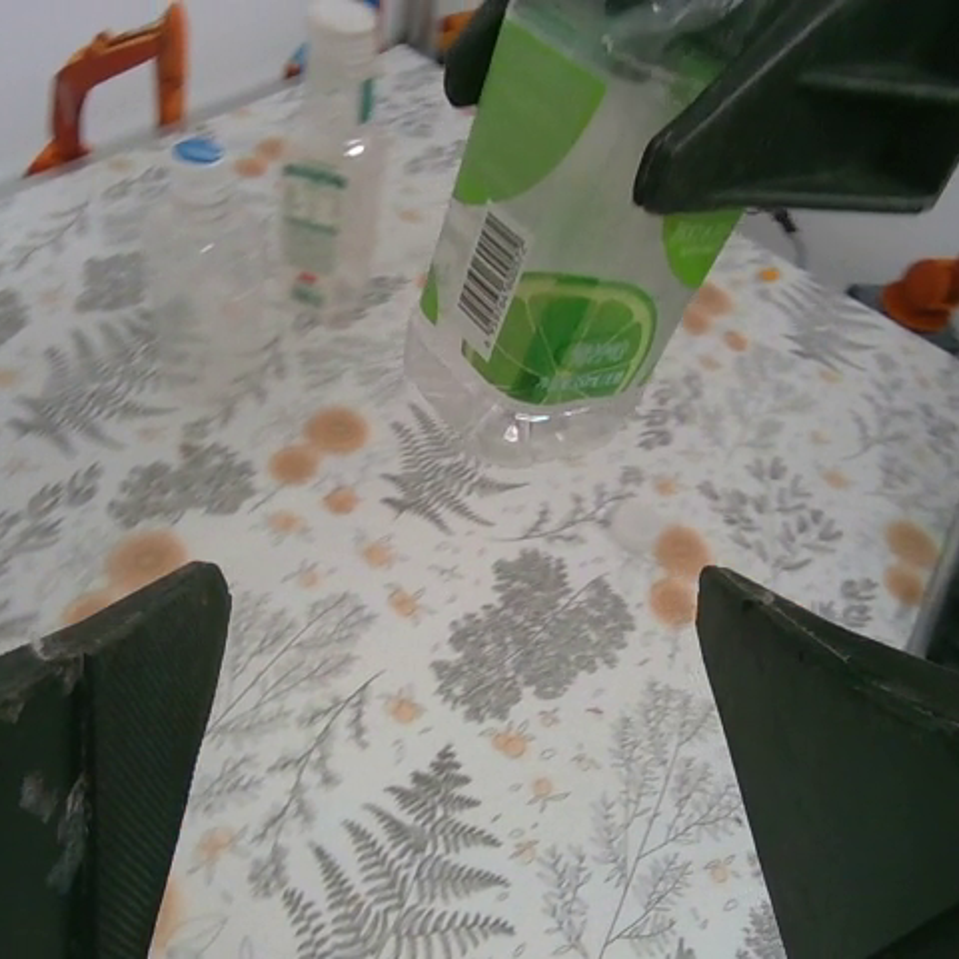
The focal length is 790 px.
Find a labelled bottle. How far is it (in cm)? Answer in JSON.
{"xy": [560, 288], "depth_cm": 17.0}
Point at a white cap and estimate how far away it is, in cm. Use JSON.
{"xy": [346, 48], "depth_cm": 42.9}
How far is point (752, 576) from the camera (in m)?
0.506
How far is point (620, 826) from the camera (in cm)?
39.3
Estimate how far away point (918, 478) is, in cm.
59.4
